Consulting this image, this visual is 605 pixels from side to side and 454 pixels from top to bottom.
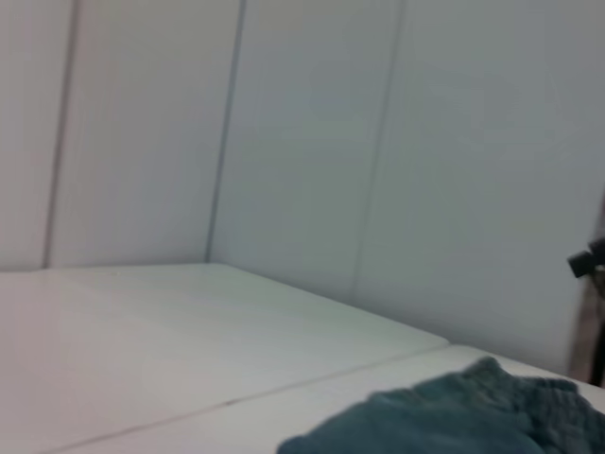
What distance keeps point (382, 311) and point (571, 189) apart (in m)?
0.387

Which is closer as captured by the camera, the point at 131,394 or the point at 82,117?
the point at 131,394

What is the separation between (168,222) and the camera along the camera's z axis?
48.23 inches

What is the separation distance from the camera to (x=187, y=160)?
4.011 feet

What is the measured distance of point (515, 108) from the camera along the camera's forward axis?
938 millimetres

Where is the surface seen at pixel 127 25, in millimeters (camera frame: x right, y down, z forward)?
(-304, -370, 1048)

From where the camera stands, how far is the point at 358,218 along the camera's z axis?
3.664 feet

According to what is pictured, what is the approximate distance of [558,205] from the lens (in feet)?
2.945

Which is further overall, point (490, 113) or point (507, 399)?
point (490, 113)

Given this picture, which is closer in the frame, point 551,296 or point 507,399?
point 507,399

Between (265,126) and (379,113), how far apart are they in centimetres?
27.9

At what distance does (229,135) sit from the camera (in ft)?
4.317

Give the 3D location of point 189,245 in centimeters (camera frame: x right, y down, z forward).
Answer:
(-23.8, 3.5, 128.8)

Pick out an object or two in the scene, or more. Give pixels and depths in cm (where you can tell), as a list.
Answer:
- shorts (454,420)
- pale panelled wall (302,142): 119.7 cm

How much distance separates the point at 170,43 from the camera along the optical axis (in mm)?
1124

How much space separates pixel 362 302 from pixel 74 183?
57.4 centimetres

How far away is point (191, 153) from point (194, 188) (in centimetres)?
7.8

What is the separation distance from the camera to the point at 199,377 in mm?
623
